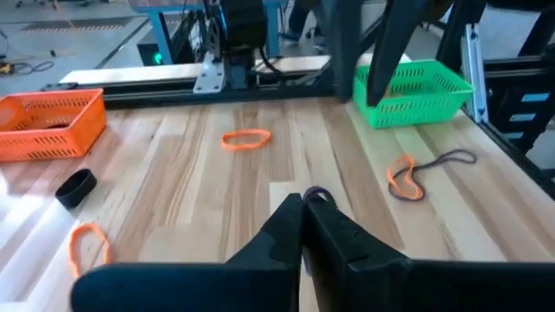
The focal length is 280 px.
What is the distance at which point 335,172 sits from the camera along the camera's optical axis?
0.357m

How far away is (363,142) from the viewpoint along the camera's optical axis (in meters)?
0.400

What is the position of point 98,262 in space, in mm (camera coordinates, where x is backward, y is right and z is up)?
(-276, -180, -103)

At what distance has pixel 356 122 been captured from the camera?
438mm

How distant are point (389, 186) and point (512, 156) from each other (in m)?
0.180

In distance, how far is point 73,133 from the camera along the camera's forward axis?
374 mm

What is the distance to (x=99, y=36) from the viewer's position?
359.3cm

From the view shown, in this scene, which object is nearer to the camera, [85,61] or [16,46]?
[85,61]

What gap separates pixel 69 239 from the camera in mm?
298

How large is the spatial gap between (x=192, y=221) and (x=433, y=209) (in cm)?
26.6

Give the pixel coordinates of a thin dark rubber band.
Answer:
[321, 192]

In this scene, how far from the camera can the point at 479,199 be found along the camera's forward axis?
0.314 meters

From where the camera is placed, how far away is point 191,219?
0.312 metres

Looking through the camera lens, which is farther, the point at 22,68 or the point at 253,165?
the point at 22,68

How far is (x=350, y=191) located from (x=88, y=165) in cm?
35.6

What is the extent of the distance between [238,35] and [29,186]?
13.76 inches

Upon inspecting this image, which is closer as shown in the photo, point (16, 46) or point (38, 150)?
point (38, 150)

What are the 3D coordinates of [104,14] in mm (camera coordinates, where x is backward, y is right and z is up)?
(-4394, -2764, 2279)
